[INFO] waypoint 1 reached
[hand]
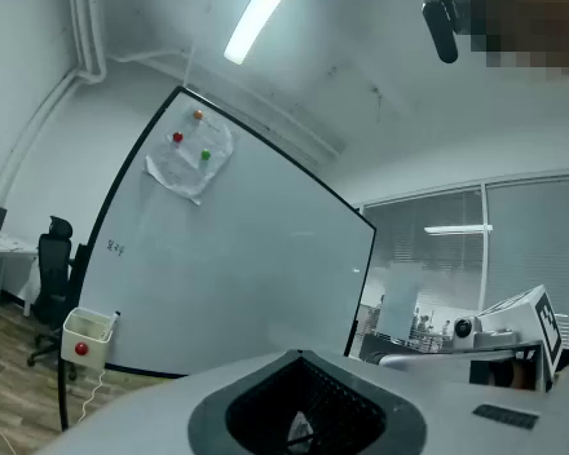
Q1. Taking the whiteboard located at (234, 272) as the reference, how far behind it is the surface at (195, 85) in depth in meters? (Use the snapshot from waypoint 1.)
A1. approximately 1.76 meters

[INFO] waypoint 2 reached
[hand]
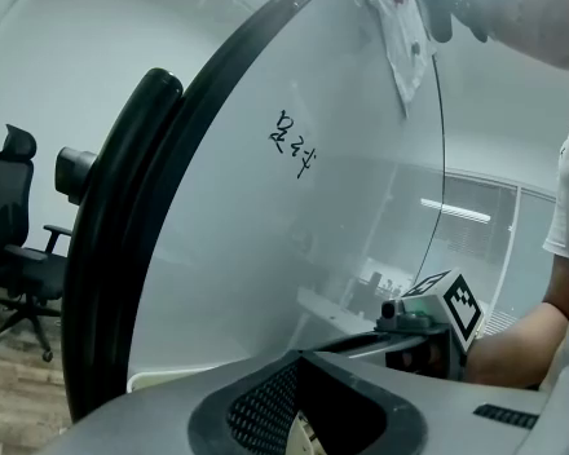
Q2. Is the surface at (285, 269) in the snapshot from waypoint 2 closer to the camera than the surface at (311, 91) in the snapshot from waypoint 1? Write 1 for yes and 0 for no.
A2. 1

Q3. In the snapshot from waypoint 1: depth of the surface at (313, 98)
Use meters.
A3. approximately 2.48 meters

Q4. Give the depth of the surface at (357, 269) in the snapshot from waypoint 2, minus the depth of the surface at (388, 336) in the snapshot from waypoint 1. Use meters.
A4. -1.09 meters

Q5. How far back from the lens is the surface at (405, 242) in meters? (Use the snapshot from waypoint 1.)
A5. approximately 1.62 meters

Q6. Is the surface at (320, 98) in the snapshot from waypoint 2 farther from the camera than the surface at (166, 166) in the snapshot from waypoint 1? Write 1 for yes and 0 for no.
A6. 0

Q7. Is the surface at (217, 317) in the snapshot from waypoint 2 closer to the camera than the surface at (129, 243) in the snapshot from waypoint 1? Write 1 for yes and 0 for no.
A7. 1

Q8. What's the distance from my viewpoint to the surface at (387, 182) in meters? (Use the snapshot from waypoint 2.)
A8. approximately 0.28 meters

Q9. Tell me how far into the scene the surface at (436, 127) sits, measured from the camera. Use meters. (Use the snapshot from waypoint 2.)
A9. approximately 0.48 meters

